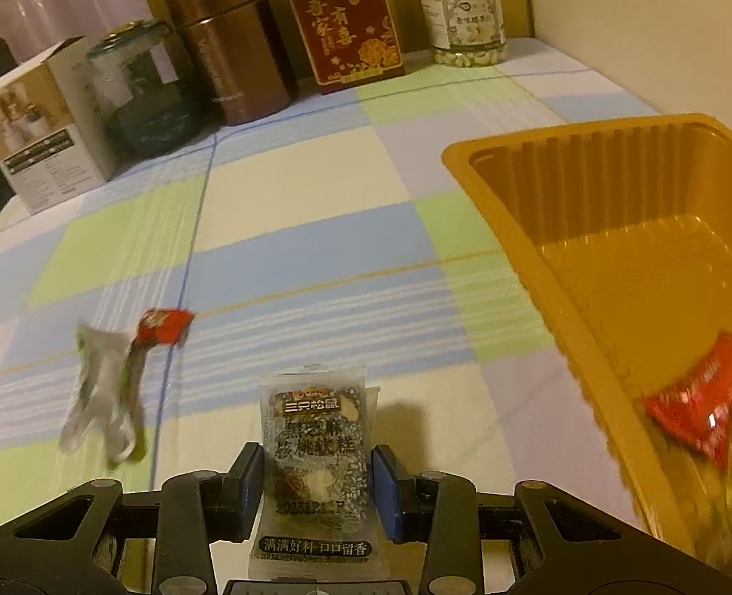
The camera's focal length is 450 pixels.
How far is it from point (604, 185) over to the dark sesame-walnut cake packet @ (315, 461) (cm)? About 23.1 cm
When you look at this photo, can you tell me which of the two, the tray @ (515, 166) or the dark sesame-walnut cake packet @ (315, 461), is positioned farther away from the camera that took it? The tray
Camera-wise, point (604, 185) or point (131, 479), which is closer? Point (131, 479)
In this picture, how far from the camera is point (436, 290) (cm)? About 25.7 cm
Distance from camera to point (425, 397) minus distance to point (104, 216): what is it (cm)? About -21.4 cm
